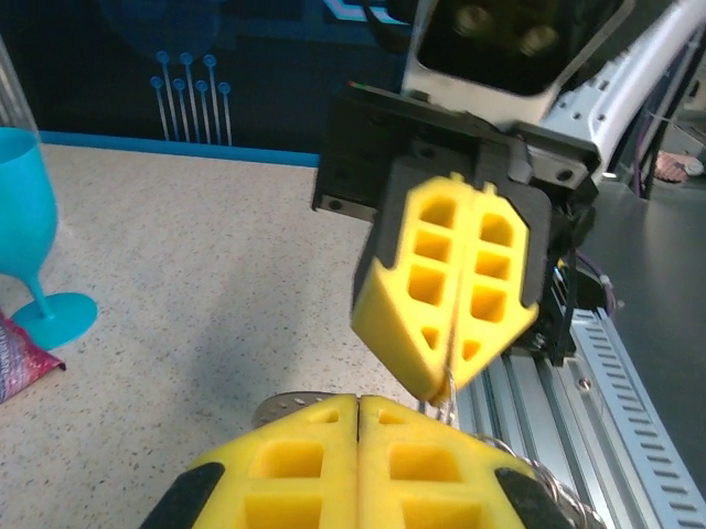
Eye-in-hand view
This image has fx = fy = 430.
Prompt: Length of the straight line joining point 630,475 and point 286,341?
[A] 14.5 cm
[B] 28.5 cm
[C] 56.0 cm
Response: [B] 28.5 cm

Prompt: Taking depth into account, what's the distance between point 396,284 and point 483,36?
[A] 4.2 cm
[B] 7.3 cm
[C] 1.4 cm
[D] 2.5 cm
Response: [B] 7.3 cm

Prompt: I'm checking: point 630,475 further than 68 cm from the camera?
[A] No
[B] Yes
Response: [A] No

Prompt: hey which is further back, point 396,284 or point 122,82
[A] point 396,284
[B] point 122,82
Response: [B] point 122,82

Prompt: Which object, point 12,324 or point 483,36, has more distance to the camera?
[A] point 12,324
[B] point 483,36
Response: [A] point 12,324

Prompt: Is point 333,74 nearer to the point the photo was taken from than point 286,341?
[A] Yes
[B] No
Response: [B] No

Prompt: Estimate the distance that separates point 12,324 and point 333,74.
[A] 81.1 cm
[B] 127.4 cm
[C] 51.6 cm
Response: [C] 51.6 cm

